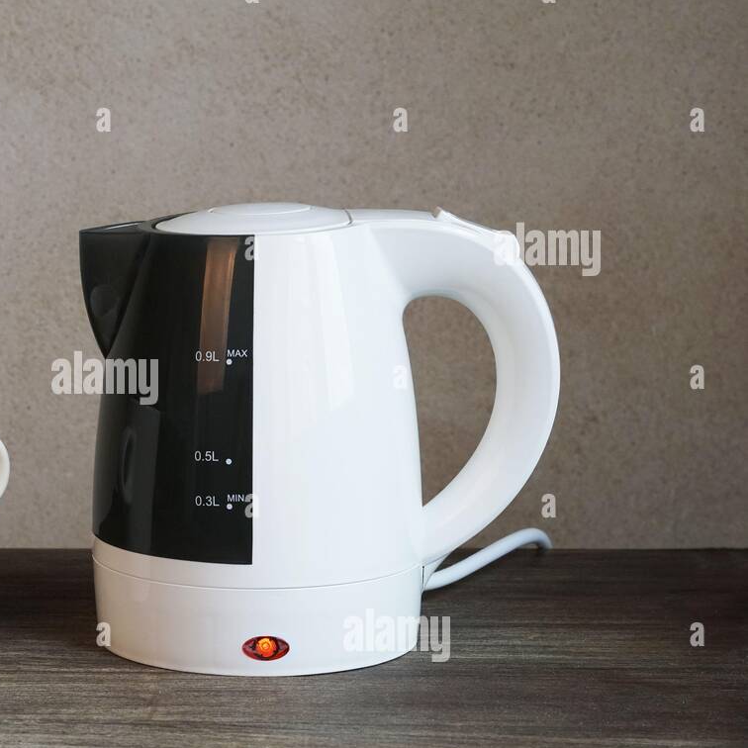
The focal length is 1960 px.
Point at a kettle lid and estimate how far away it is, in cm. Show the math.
Location: (258, 220)
Edge pixels: (155, 225), (348, 217)
Size in the image = √((348 − 155)² + (225 − 217)²) = 193 px
Actual size ≈ 7.6 cm
Distance = focal length × actual size / size in the image = 1960 × 7.6 / 193 = 77.2 cm
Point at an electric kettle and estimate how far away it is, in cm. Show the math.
Location: (292, 431)
Edge pixels: (176, 667), (400, 212)
Size in the image = √((400 − 176)² + (667 − 212)²) = 507 px
Actual size ≈ 19.8 cm
Distance = focal length × actual size / size in the image = 1960 × 19.8 / 507 = 76.5 cm
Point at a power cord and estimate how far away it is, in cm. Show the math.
Location: (483, 558)
Edge pixels: (422, 586), (545, 533)
Size in the image = √((545 − 422)² + (586 − 533)²) = 134 px
Actual size ≈ 6.2 cm
Distance = focal length × actual size / size in the image = 1960 × 6.2 / 134 = 90.7 cm
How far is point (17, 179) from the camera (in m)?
1.018
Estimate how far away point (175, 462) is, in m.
0.760
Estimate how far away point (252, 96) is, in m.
1.008
